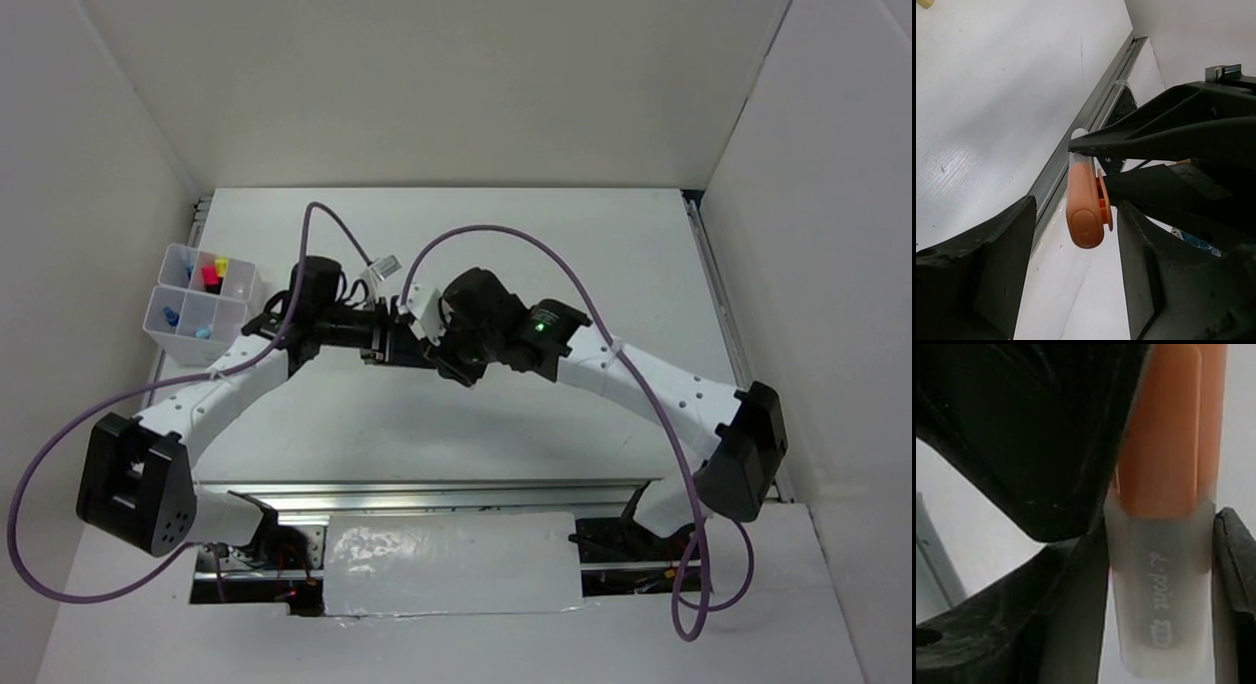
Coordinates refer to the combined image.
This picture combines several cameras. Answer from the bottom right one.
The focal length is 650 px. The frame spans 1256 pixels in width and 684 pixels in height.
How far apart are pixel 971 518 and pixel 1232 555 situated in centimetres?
24.6

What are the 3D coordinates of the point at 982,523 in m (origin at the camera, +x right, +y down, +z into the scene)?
(-0.051, 0.004, 0.342)

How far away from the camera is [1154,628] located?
0.156 metres

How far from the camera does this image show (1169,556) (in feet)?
0.439

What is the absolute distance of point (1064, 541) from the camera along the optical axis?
0.389 ft

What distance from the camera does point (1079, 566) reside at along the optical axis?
0.359 feet

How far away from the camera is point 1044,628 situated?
8.4 cm

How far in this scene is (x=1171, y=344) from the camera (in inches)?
3.73

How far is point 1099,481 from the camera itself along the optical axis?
9.9cm

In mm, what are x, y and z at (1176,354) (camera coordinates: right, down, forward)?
(14, -24, 96)

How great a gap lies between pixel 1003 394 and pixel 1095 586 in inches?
1.86

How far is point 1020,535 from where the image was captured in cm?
34.2

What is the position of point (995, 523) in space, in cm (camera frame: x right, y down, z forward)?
(-4.5, 0.4, 34.1)

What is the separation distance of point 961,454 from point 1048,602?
2.6 centimetres

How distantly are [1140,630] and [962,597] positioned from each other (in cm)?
21.0

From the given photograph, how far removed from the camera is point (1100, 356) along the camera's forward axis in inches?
3.17

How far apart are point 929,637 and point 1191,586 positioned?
0.246ft
